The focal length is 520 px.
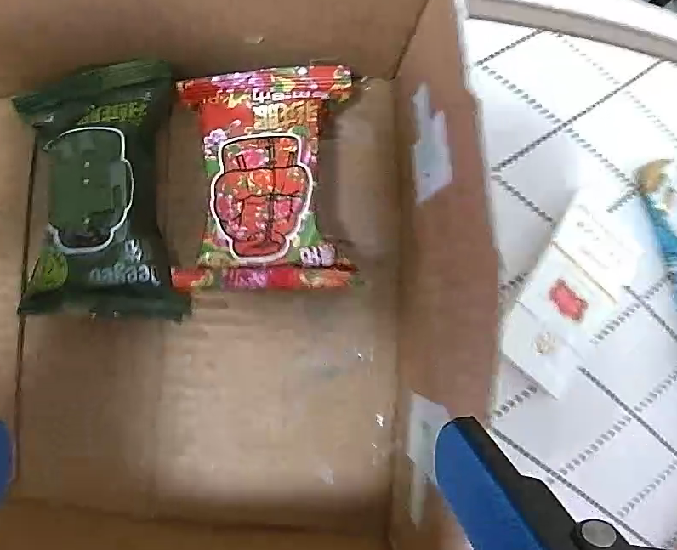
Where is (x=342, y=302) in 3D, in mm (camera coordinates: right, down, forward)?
(2, 14, 263)

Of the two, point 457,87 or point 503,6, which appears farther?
point 503,6

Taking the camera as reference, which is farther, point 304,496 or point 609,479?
point 609,479

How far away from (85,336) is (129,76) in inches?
5.43

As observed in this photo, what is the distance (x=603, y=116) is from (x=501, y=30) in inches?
3.29

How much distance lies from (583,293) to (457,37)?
16.8cm

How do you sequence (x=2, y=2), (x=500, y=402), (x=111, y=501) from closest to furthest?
(x=2, y=2), (x=111, y=501), (x=500, y=402)

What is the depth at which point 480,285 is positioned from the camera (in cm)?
16.9

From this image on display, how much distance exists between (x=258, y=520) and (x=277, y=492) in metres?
0.019

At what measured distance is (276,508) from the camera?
249 millimetres

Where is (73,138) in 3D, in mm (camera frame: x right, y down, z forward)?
(-121, -65, 215)

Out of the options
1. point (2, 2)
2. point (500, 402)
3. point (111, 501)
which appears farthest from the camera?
point (500, 402)

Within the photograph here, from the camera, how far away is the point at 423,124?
0.222 metres

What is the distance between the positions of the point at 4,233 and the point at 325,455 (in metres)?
0.213

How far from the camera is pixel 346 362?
261 millimetres

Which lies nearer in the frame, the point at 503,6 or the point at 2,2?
the point at 2,2

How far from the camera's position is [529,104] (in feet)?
0.948

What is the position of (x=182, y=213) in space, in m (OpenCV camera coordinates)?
(-0.079, -0.031, 0.257)

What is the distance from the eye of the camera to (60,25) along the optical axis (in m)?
0.196

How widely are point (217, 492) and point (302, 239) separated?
13.6 cm

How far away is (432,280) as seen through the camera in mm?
218

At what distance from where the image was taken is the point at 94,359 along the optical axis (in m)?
0.249

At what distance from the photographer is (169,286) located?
0.243m
